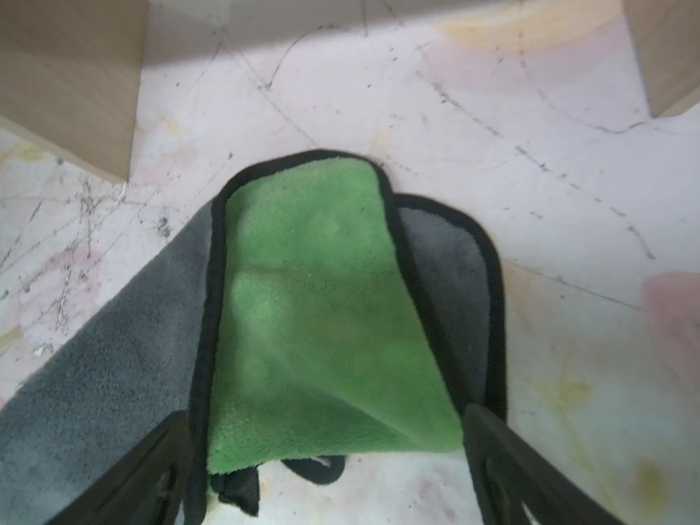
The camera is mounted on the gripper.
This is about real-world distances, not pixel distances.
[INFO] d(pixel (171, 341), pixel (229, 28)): 217 mm
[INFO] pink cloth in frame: no
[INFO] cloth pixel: (308, 296)
